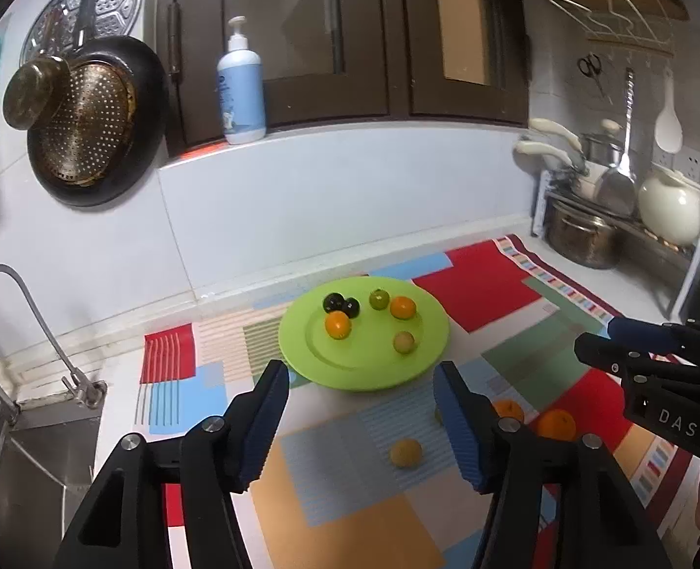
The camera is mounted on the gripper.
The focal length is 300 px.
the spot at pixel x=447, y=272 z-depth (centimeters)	49.7
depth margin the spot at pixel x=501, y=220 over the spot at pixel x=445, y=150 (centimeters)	12.4
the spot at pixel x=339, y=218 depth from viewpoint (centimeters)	44.7
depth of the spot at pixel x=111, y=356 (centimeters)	37.1
